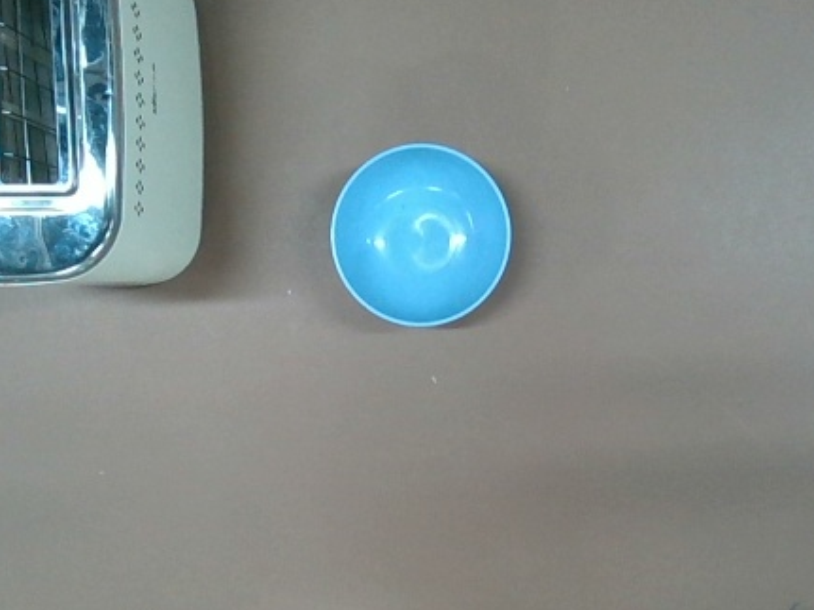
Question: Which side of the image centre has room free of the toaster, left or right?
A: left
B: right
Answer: B: right

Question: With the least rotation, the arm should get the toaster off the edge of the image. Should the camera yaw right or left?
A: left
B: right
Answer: B: right

